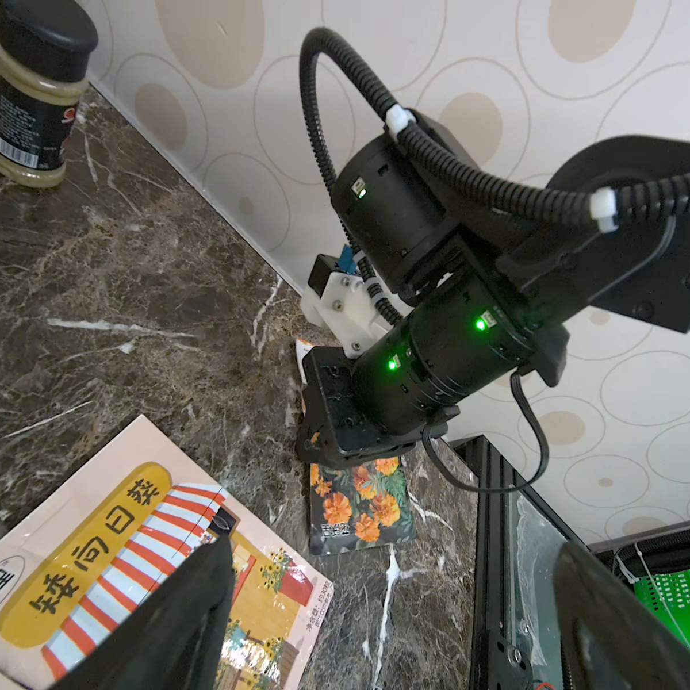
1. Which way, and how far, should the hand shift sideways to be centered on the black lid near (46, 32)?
0.170 m left.
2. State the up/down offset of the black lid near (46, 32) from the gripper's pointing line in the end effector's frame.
0.131 m up.
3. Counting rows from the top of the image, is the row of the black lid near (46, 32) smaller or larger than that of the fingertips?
Smaller.
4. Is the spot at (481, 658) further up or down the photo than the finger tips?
Down.
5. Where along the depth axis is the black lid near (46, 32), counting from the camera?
Approx. 0.192 m.
